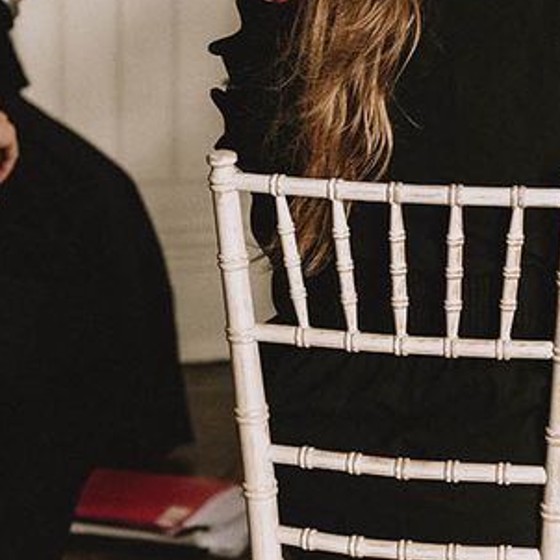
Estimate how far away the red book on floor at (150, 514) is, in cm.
311.9
